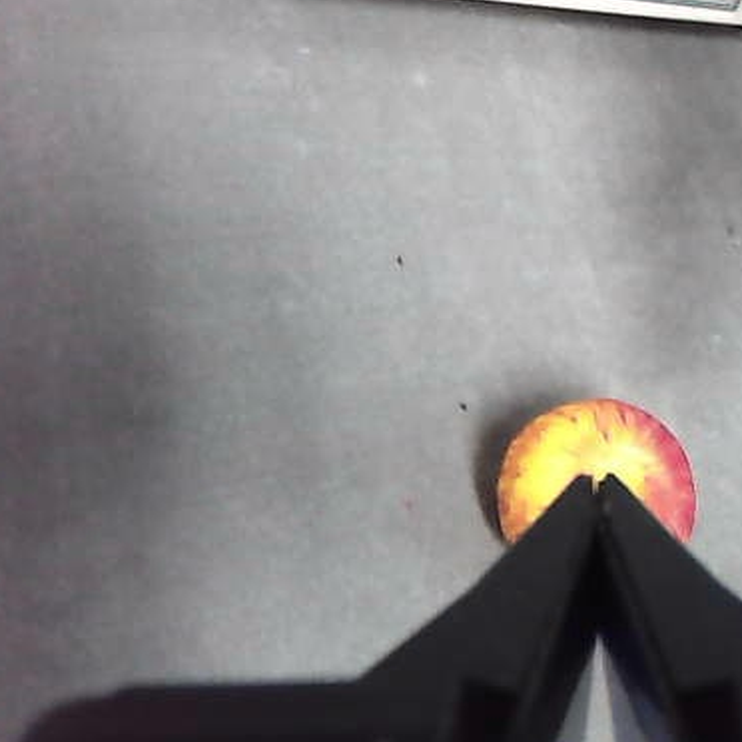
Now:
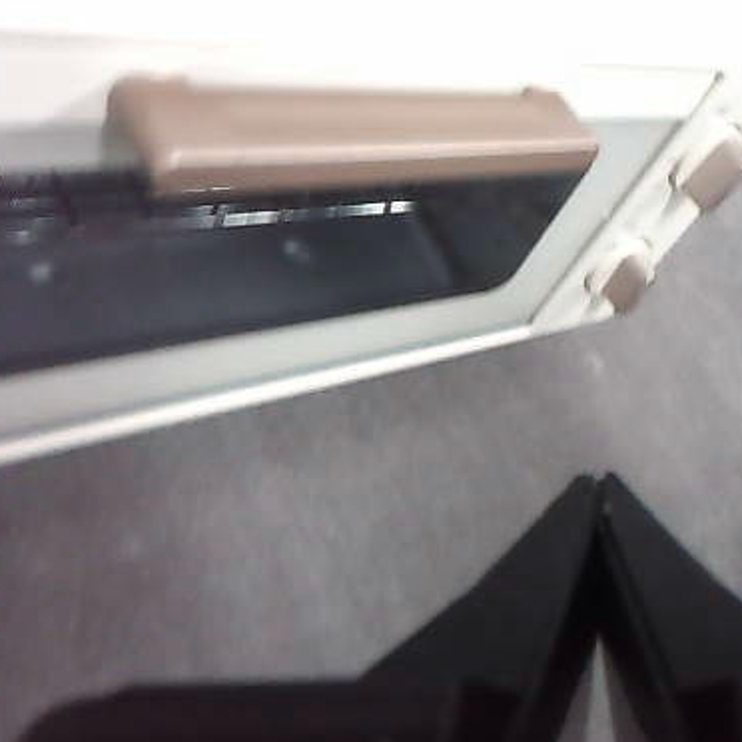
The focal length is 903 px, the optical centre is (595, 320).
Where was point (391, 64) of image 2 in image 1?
out of view
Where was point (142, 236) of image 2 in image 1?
out of view
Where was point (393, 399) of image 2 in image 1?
[614, 47]
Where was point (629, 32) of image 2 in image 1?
out of view
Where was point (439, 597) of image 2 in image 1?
[621, 185]
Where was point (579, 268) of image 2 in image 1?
out of view
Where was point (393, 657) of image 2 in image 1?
on the gripper
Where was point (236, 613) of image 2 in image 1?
[480, 142]
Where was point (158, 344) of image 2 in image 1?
out of view
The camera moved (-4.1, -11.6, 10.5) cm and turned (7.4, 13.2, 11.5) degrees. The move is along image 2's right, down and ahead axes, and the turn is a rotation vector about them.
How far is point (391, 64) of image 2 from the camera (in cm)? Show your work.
Same point in image 1: out of view, so can't triangulate
Depth ≈ 24.1 cm
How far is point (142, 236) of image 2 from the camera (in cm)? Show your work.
Same point in image 1: out of view, so can't triangulate
Depth ≈ 26.1 cm
